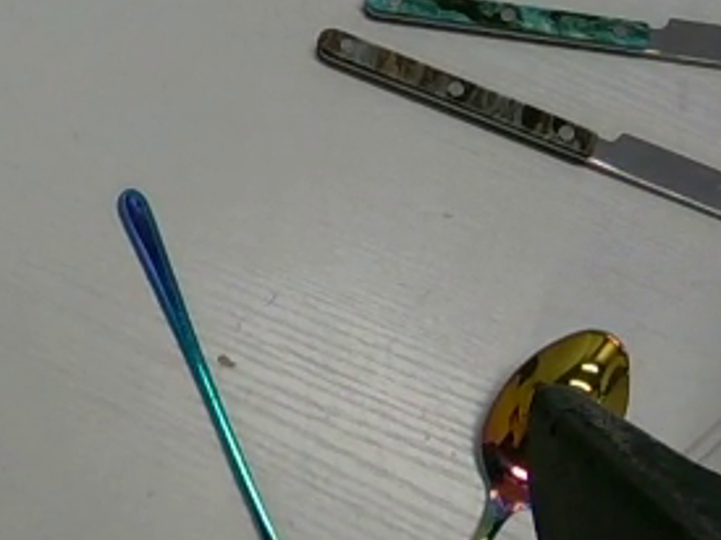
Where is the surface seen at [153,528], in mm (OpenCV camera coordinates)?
(-72, 89, 350)

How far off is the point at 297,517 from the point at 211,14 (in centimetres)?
20.1

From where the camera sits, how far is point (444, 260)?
1.288 feet

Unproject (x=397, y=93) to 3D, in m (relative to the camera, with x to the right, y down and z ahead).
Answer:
(0.014, -0.070, 0.412)

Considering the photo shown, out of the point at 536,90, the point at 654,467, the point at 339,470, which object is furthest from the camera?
the point at 536,90

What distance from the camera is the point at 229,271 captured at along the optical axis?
382 mm

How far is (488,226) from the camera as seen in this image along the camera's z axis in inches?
15.71

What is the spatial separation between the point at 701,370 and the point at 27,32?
0.952ft

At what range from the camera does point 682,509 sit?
9.7 cm

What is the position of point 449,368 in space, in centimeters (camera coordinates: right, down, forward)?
(3.2, 3.6, 38.0)

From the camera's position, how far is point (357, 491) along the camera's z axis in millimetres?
362

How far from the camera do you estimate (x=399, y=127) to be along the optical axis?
40.7 cm

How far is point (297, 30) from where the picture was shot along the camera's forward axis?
1.364ft

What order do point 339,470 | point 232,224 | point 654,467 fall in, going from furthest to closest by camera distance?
point 232,224 → point 339,470 → point 654,467

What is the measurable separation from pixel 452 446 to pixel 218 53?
0.583 ft

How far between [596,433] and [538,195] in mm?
291

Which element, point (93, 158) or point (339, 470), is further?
point (93, 158)

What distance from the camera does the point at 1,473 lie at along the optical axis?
0.350 meters

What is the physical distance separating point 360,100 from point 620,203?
0.355 ft

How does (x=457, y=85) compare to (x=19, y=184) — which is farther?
(x=457, y=85)

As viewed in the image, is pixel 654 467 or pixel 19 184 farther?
pixel 19 184

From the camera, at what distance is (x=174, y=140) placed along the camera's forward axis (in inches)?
15.55

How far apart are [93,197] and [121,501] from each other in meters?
0.114
